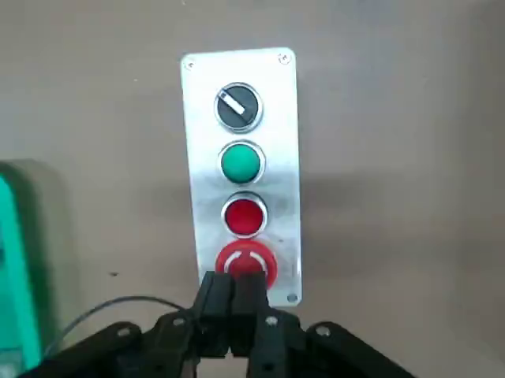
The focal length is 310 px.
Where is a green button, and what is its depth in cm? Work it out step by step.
Position in the image: (241, 163)
Opposite edges: (240, 144), (240, 183)
Apparent span = 183 - 144 = 39 px
Real span ≈ 2.4 cm
Depth = focal length × real span / apparent span = 310 × 2.4 / 39 = 19.1 cm
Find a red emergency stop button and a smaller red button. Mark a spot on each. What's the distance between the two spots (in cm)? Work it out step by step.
Red emergency stop button: pixel (245, 256), depth ≈ 18.5 cm
Smaller red button: pixel (245, 216), depth ≈ 18.8 cm
Offset in the image plane ≈ 2.4 cm
Depth offset = 18.8 - 18.5 = 0.3 cm
Total distance = √(offset in the image plane² + depth offset²) = √(2.4² + 0.3²) = 2.4 cm
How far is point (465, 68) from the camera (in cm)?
23.7
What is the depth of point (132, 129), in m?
0.264
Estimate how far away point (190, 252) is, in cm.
28.0
